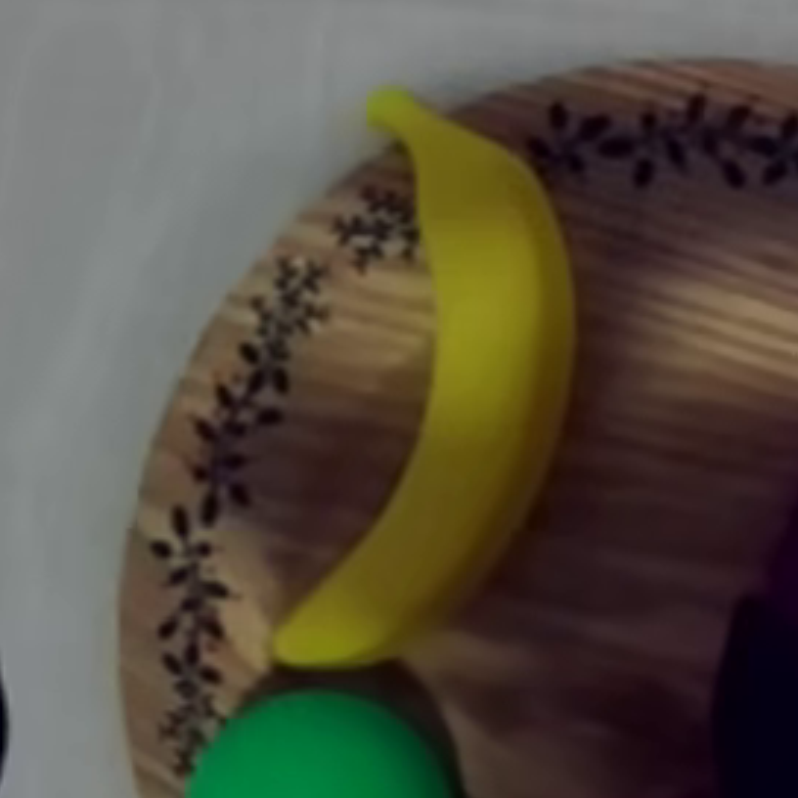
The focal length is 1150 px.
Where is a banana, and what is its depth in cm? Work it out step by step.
Location: (429, 547)
Endpoints: (397, 651), (486, 140)
Apparent size = sqrt((486 - 397)^2 + (651 - 140)^2) = 519 px
Actual size: about 12.5 cm
Depth = focal length * actual size / apparent size = 1150 * 12.5 / 519 = 27.7 cm
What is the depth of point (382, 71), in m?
0.306
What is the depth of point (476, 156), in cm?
26.3
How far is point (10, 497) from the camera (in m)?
0.344
